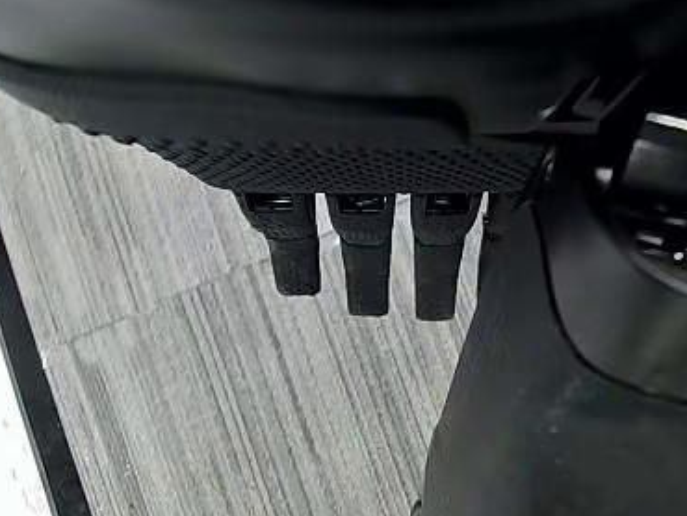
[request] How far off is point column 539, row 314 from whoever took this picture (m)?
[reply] 0.075 metres
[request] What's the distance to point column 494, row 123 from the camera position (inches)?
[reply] 2.6 inches
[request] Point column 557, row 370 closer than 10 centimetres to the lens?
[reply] yes
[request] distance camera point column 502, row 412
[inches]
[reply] 3.4 inches
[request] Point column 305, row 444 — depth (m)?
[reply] 0.705 metres
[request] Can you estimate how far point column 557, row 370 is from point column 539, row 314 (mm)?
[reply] 8 millimetres
